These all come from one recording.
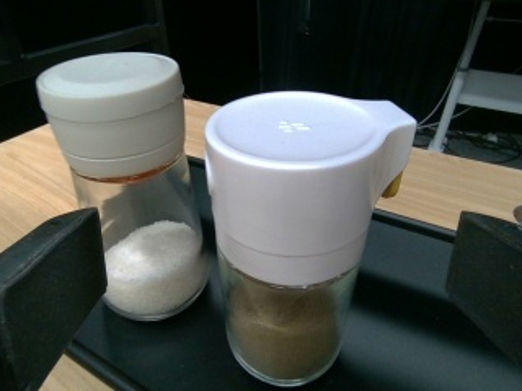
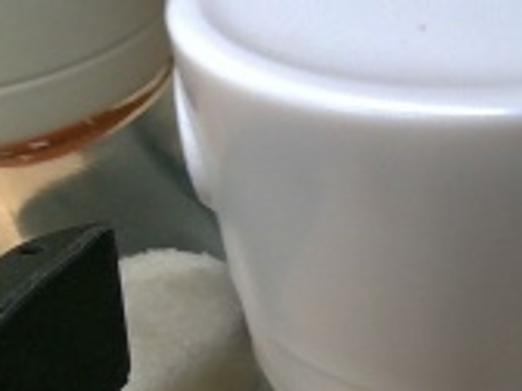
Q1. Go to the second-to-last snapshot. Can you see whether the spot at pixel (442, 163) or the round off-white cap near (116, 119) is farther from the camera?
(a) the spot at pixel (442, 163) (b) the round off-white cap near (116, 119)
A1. a

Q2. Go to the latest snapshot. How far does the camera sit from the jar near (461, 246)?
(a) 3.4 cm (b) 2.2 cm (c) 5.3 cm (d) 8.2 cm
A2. c

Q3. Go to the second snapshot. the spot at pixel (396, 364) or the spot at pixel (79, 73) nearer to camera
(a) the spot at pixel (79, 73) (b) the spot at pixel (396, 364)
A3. b

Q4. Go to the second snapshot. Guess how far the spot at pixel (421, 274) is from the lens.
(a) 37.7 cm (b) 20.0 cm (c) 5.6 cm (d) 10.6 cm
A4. c

